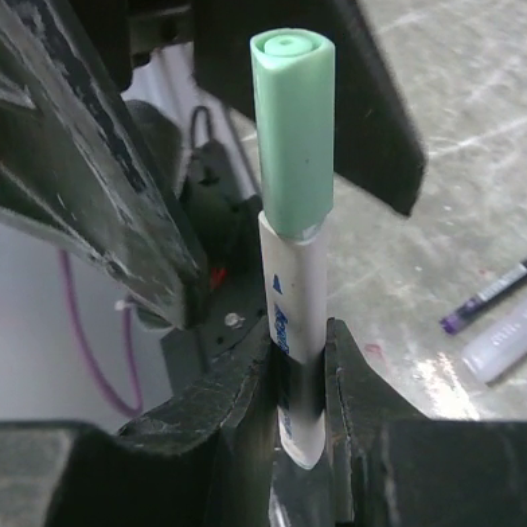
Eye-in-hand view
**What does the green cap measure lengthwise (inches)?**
1.3 inches

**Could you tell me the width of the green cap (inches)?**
0.4 inches

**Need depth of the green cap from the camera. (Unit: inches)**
2.7 inches

